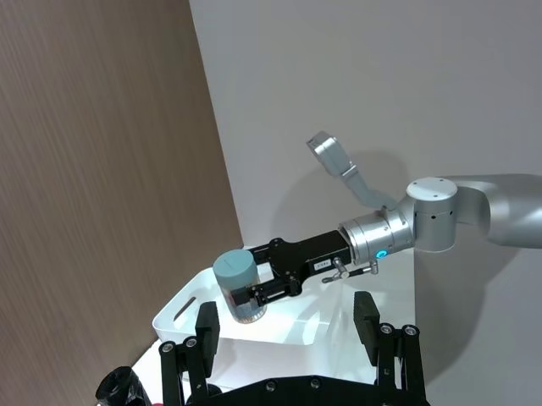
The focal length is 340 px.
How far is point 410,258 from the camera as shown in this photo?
0.82m

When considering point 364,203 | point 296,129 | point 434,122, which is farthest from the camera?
point 296,129

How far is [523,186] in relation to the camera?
373 mm

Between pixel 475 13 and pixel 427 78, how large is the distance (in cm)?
13.5

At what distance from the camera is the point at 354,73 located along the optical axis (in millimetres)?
738

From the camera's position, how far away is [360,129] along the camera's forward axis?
780 millimetres

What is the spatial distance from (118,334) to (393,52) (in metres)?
0.78

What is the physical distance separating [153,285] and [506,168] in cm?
78.5

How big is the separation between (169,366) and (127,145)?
0.57 metres

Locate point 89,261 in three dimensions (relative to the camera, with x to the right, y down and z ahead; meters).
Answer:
(-0.306, 0.107, 0.554)

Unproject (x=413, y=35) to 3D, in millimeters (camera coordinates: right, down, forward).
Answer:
(289, -331, 675)

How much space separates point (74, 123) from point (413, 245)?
1.788 ft

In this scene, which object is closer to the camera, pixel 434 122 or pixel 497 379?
pixel 434 122

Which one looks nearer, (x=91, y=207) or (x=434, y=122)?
(x=91, y=207)

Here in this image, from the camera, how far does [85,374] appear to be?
54.0 cm

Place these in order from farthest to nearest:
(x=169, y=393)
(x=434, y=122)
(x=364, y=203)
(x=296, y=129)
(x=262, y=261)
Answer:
(x=296, y=129), (x=434, y=122), (x=262, y=261), (x=364, y=203), (x=169, y=393)

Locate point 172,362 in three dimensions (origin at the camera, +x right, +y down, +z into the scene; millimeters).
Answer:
(-45, 75, 150)

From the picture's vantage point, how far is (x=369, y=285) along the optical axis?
0.74m

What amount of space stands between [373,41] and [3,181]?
2.307 ft

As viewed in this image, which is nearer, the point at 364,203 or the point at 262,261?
the point at 364,203

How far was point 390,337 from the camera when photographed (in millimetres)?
153

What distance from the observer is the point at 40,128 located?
1.607ft

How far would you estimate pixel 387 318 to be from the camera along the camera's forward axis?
24.86 inches
